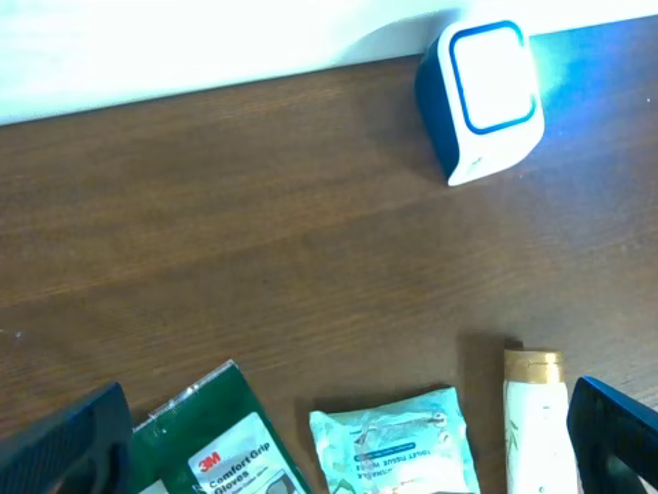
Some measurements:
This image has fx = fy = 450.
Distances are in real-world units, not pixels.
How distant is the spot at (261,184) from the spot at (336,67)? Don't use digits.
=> One hundred forty-one millimetres.
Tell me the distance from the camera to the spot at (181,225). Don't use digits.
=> Three hundred eighty-two millimetres.
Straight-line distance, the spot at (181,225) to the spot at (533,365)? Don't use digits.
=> Three hundred sixteen millimetres.
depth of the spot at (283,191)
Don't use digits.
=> Four hundred millimetres.
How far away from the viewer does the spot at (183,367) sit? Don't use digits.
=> Three hundred fifty-nine millimetres.
